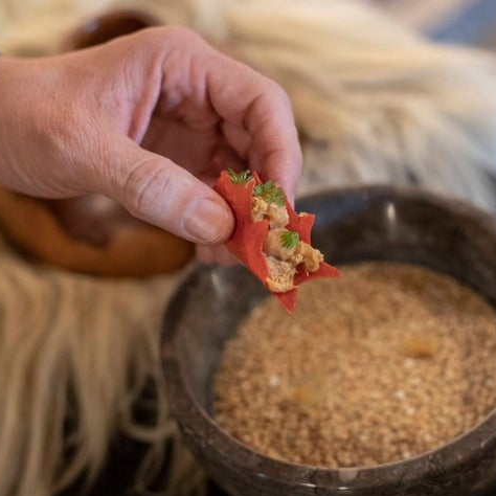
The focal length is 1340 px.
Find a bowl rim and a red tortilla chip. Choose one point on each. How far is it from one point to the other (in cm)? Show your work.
Bowl rim: at (431, 457), depth ~ 52.2 cm
Red tortilla chip: at (257, 233), depth ~ 50.9 cm
Offset across the image ~ 11.1 cm
Depth offset = 52.2 - 50.9 = 1.3 cm
Distance = sqrt(offset across the image**2 + depth offset**2) = sqrt(11.1**2 + 1.3**2) = 11.2 cm
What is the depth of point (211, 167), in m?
0.624
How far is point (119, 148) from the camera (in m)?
0.534
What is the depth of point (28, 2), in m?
0.833
